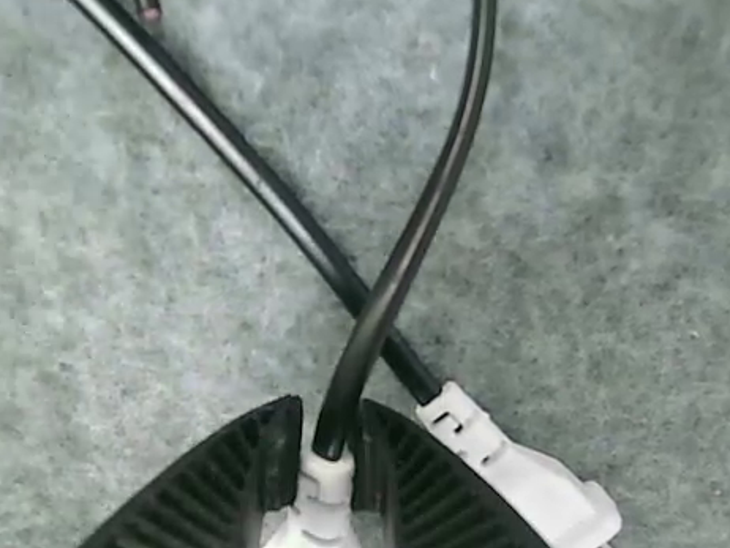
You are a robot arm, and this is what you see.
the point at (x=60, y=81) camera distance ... 0.127 meters.
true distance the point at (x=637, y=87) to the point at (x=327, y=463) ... 0.084 meters.
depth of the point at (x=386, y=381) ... 0.137 meters.
